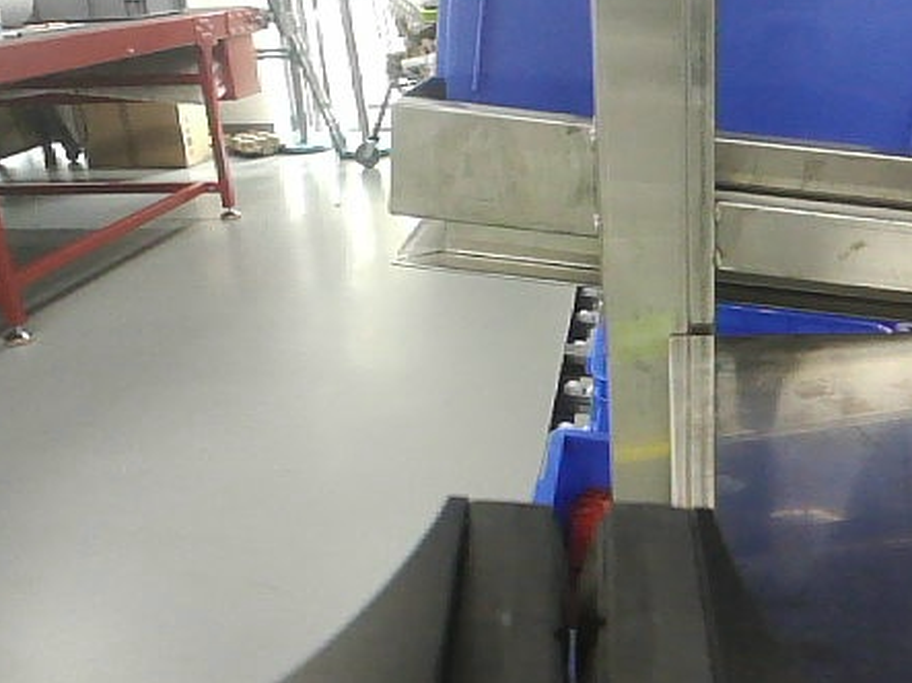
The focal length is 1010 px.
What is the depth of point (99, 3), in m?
2.704
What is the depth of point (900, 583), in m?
0.355
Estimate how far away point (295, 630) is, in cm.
164.7
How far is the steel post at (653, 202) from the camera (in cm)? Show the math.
True size ≈ 6.1 cm
Edge pixels: (600, 202), (713, 202)
Apparent size = 713 - 600 = 113 px
Depth = focal length × true size / apparent size = 1010 × 6.1 / 113 = 54.5 cm
